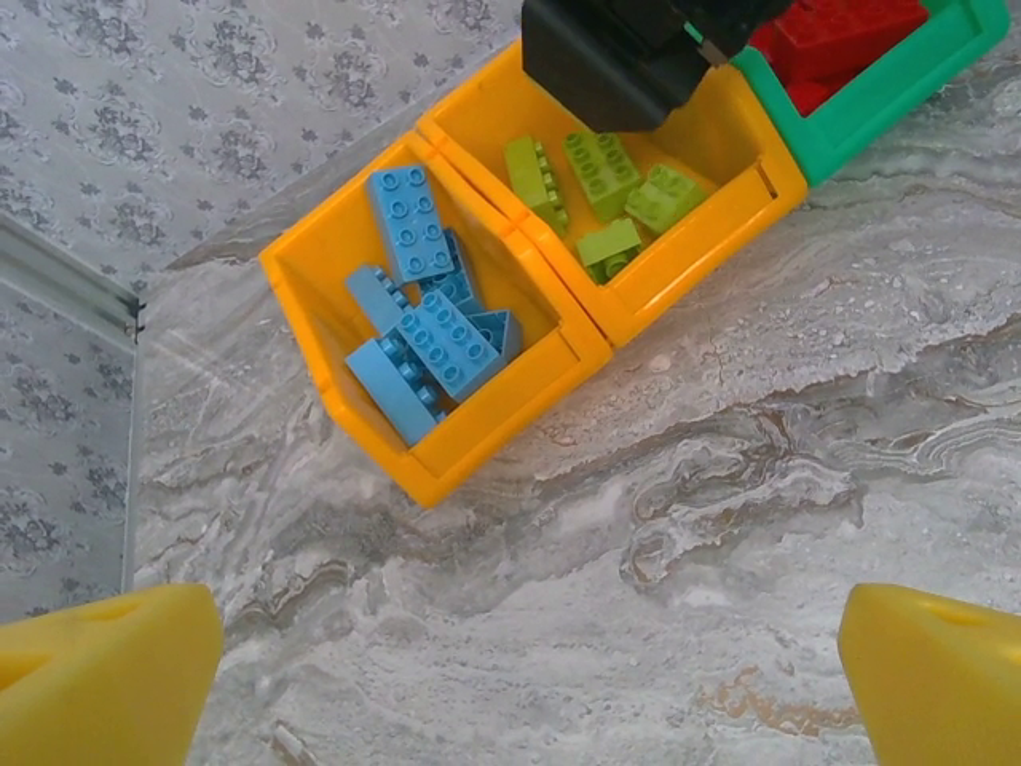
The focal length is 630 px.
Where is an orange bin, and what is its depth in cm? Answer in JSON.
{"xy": [310, 262], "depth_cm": 37.7}
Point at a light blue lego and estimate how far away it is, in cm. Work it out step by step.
Pixel: (399, 190)
Endpoints: (393, 170), (425, 277)
Size in pixels = √((425 - 393)² + (277 - 170)²) = 112 px
True size ≈ 6.1 cm
Depth = focal length × true size / size in pixels = 630 × 6.1 / 112 = 34.3 cm
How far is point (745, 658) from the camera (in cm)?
24.5
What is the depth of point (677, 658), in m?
0.255
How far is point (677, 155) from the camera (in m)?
0.365
